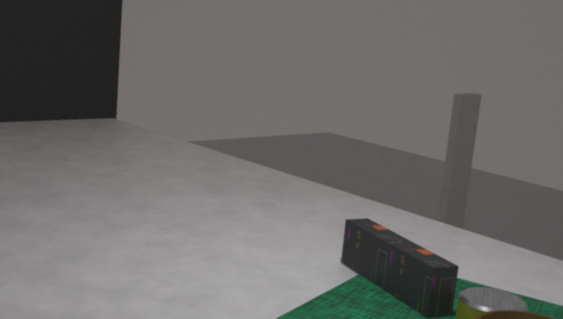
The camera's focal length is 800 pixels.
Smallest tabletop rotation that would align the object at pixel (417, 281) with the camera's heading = 27°
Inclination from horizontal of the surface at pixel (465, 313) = 90°
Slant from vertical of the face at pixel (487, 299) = 90°
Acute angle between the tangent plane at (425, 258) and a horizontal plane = 0°
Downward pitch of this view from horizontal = 11°
